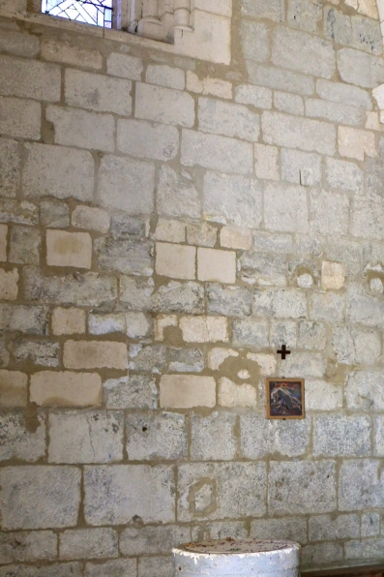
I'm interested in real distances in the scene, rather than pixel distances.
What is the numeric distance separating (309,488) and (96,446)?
1475mm

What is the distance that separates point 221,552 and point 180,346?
1961mm

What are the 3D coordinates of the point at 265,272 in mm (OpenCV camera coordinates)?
(477, -101, 5163)

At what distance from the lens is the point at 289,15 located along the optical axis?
5.61 metres

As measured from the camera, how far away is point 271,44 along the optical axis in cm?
550

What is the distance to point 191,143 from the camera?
16.7 ft

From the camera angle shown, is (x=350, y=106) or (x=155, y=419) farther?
(x=350, y=106)

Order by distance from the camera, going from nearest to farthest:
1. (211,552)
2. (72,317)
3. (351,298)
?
(211,552), (72,317), (351,298)

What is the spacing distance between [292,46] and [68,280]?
236 centimetres

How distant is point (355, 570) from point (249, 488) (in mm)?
825

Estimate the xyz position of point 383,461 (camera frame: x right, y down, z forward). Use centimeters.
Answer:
(132, 119, 537)

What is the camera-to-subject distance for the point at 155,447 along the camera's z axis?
15.2 ft

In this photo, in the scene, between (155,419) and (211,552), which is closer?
(211,552)

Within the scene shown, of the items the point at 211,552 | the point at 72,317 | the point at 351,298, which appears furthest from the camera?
the point at 351,298

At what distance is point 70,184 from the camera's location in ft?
15.4

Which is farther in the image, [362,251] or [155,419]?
[362,251]

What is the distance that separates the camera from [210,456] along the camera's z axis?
4766 millimetres

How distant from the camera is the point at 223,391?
4.87 meters

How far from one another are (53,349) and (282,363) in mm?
1500

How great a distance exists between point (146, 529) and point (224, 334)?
126 centimetres

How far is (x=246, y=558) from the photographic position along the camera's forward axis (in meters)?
2.83

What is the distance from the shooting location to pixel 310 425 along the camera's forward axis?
16.9 ft

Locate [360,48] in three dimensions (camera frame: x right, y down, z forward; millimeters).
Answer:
(1229, -1738, 5870)
